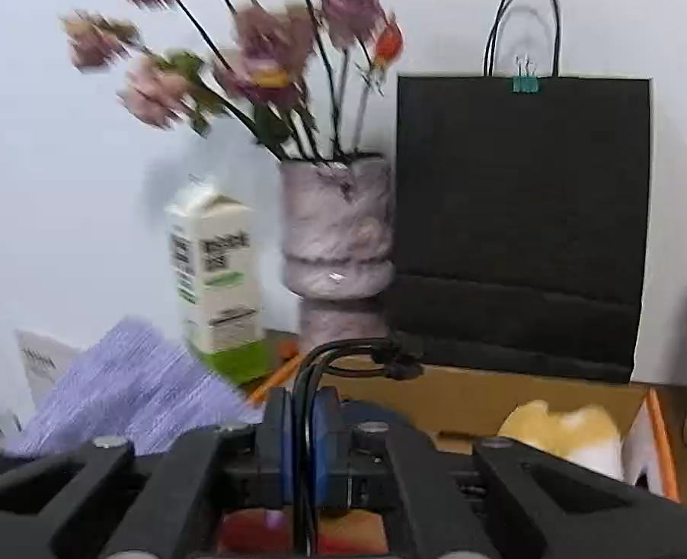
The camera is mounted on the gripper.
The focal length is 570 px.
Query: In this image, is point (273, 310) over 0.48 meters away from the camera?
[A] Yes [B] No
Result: A
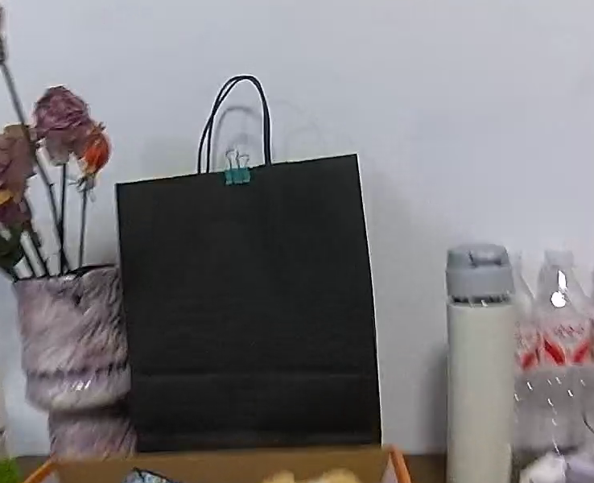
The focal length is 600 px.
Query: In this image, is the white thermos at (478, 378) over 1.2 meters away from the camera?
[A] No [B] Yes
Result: A
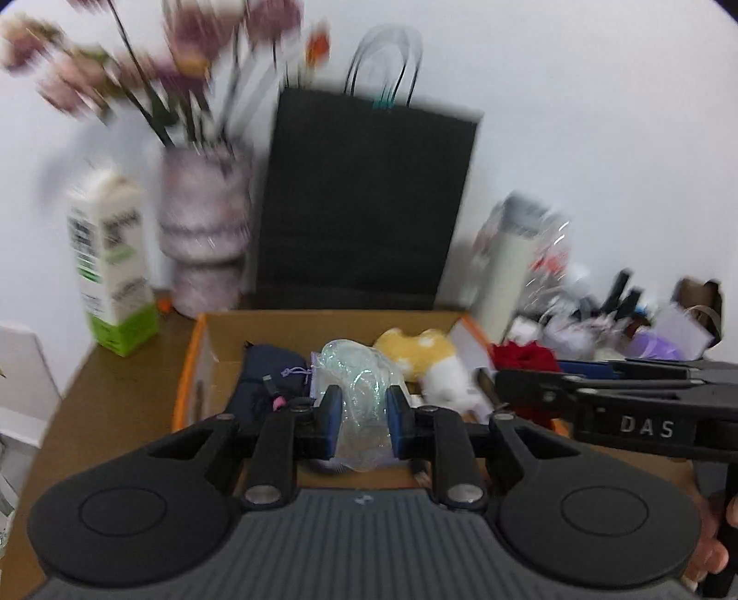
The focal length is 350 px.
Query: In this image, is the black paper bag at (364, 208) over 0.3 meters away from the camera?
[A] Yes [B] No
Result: A
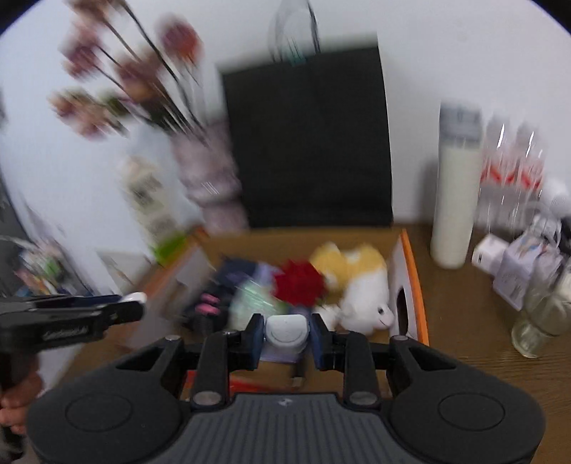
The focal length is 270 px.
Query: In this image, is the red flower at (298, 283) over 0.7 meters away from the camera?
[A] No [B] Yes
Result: A
